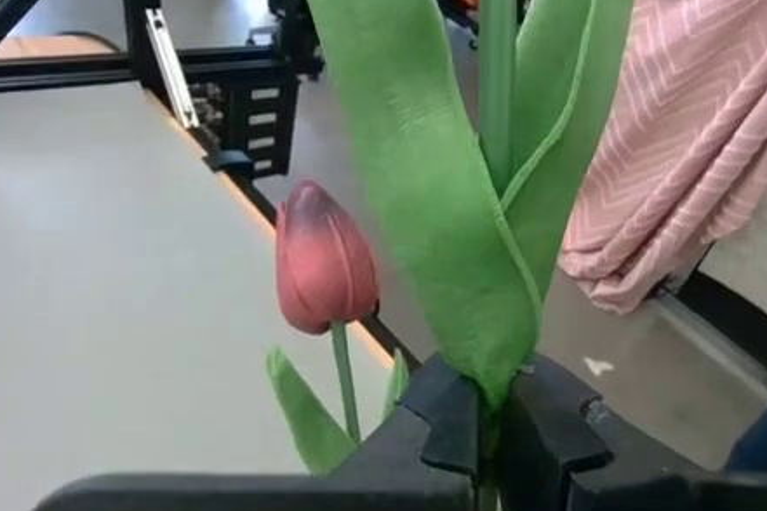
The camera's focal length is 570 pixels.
[request] To grasp the pink bud, what opening width is needed? Use a full sentence.
[reply] The pink bud has a width of 29 mm.
[request] Along whichever side is longest, how long is the pink bud? Use a full sentence.
[reply] The estimate for the length of the pink bud is 44 mm.
[request] please estimate depth for the pink bud
Use a full sentence.
[reply] From where the picture was taken, the pink bud is about 165 mm away.
